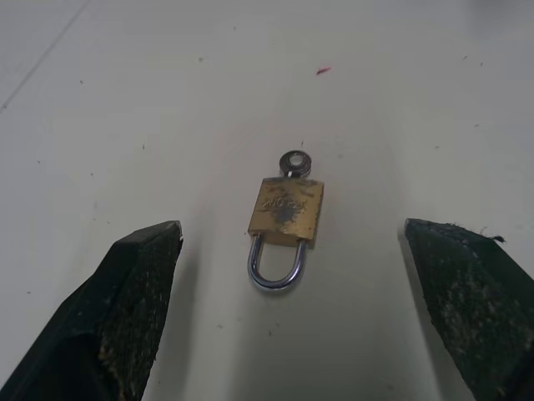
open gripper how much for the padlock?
2.2 cm
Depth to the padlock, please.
11.0 cm
